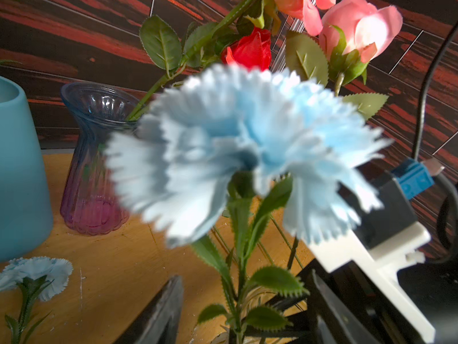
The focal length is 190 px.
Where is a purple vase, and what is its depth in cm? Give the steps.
Pixel: (100, 106)
Endpoints: (98, 234), (99, 84)
Span in the image = sqrt((99 - 98)**2 + (234 - 84)**2) = 150 px
Real span ~ 22.5 cm
Distance from the camera = focal length * real span / span in the image = 190 * 22.5 / 150 = 28.5 cm
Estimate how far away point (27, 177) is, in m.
0.222
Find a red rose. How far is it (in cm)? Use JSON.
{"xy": [249, 53], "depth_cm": 16.9}
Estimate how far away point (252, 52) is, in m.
0.168
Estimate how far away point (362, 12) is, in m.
0.159
